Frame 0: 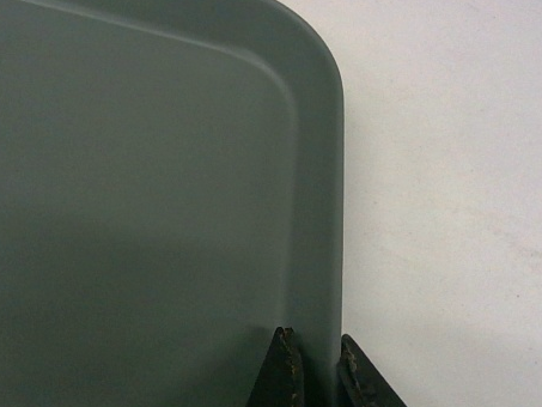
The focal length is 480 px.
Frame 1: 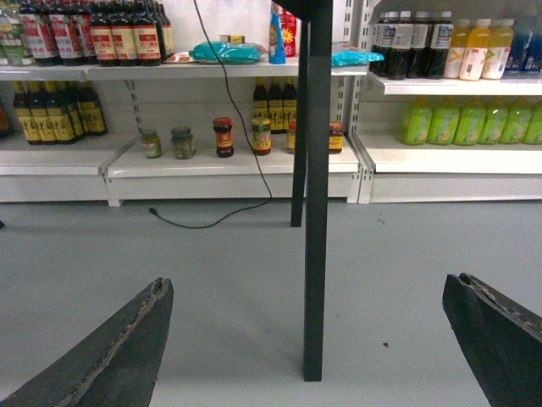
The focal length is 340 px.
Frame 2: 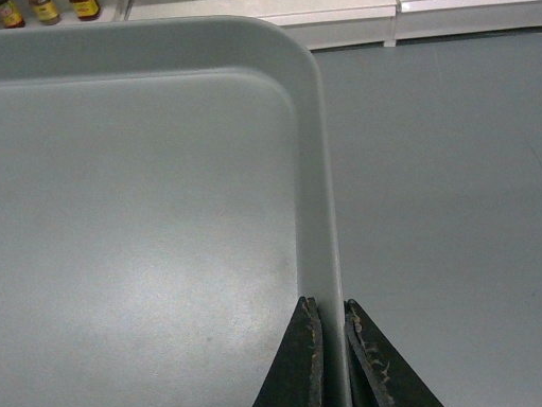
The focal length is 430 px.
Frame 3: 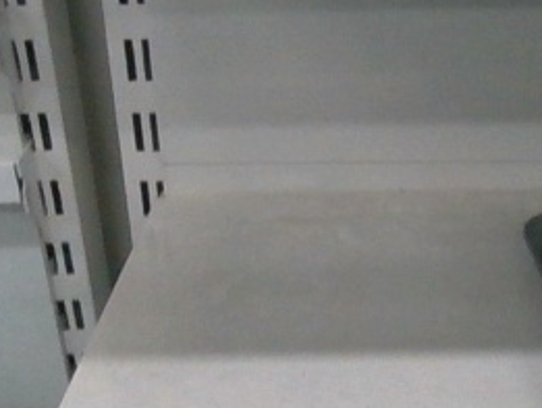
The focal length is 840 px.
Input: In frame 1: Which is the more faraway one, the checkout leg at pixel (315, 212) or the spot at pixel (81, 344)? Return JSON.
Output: {"estimate": "checkout leg at pixel (315, 212)"}
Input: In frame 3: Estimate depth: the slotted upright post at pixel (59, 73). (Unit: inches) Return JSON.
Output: {"estimate_in": 23.1}
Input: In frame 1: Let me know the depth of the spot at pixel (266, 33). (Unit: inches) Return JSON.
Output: {"estimate_in": 52.9}
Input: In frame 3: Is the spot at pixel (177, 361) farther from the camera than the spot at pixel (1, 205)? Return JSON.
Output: {"estimate": false}
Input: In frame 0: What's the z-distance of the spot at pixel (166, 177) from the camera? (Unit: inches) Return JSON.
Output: {"estimate_in": 5.5}
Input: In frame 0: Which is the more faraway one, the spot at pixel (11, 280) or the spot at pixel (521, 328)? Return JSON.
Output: {"estimate": "spot at pixel (521, 328)"}
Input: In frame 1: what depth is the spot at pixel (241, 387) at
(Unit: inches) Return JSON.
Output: {"estimate_in": 26.7}
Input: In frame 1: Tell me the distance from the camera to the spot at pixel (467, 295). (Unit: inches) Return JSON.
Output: {"estimate_in": 3.6}
